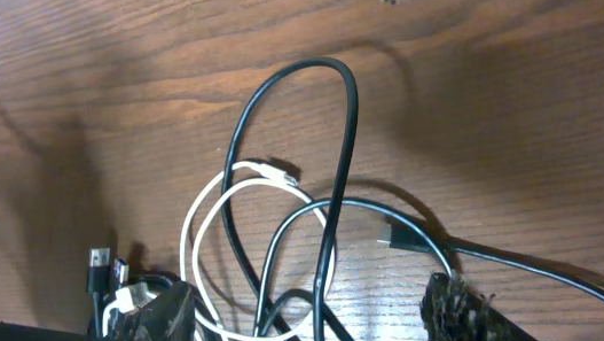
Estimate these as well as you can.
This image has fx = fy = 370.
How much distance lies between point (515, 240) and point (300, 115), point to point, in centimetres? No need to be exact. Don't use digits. thirteen centimetres
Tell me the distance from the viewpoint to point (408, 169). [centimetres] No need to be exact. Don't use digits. twenty centimetres
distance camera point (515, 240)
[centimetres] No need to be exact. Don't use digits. eighteen centimetres
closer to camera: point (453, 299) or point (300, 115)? point (453, 299)
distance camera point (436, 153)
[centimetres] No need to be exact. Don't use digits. twenty centimetres
